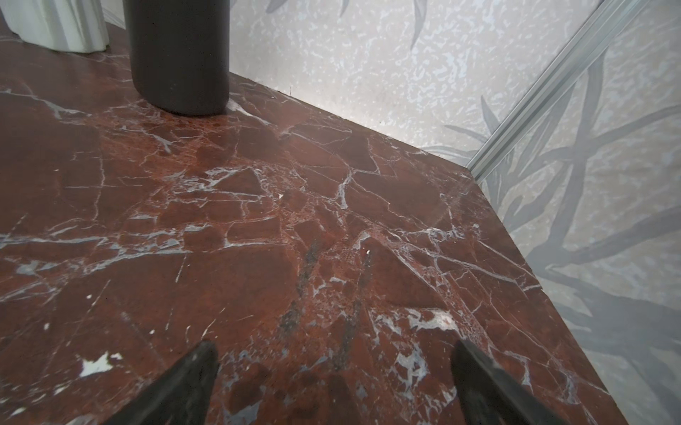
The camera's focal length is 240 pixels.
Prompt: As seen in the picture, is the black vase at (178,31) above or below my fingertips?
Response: above

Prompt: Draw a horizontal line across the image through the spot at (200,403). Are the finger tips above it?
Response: yes

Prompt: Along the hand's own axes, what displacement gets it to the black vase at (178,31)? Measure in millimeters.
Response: left 143 mm, up 131 mm, forward 219 mm

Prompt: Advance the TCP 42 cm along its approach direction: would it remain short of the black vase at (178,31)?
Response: no

